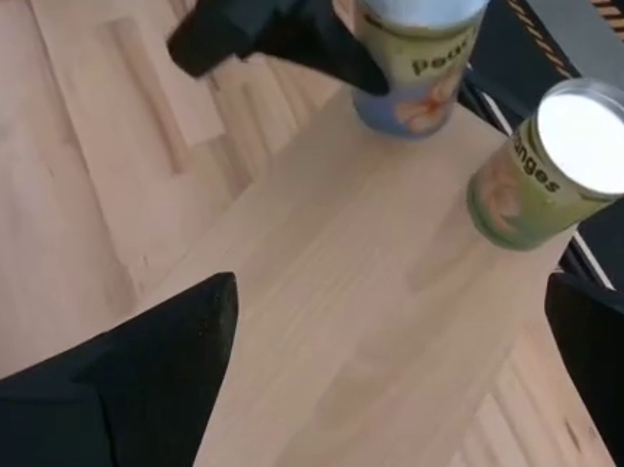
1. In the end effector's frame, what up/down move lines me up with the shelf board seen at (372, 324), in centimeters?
11 centimeters down.
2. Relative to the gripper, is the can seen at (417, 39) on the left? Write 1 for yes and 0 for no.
0
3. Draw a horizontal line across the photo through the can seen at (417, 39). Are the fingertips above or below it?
Below.
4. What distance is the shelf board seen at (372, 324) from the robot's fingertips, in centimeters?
19 centimeters.
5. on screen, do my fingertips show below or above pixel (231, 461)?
Above.
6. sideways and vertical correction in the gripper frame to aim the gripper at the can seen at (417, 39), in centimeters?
2 centimeters right and 5 centimeters up.
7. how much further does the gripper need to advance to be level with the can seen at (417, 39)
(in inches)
6 inches.
